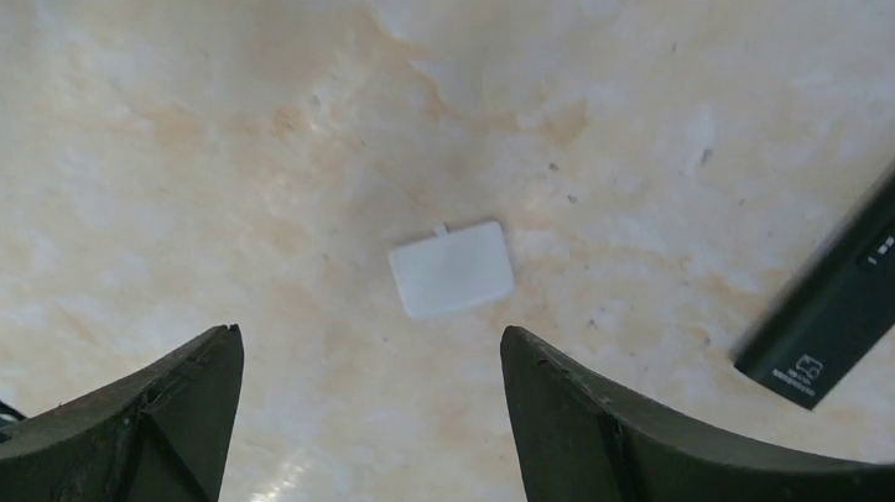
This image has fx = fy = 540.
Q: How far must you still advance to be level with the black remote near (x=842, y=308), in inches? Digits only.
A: 1.7
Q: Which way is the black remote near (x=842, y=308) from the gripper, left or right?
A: right
